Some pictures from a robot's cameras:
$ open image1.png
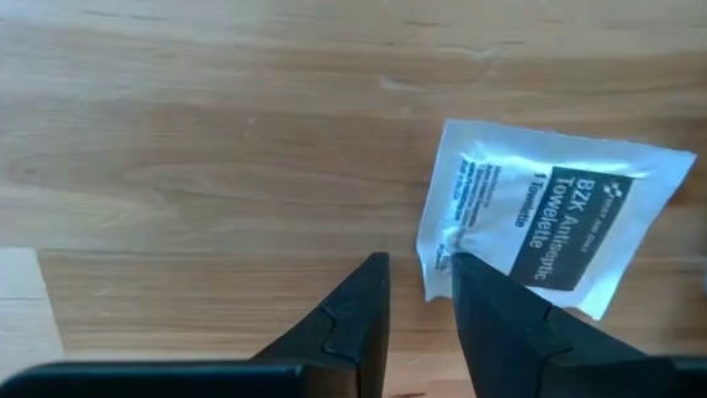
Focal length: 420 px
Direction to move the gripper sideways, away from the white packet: left.
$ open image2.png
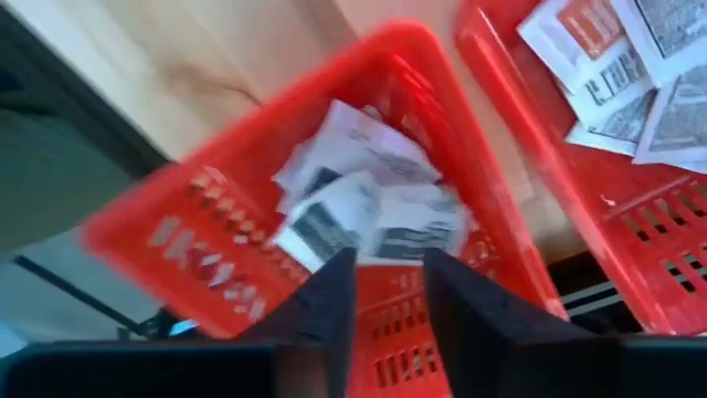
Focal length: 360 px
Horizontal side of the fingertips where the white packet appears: right
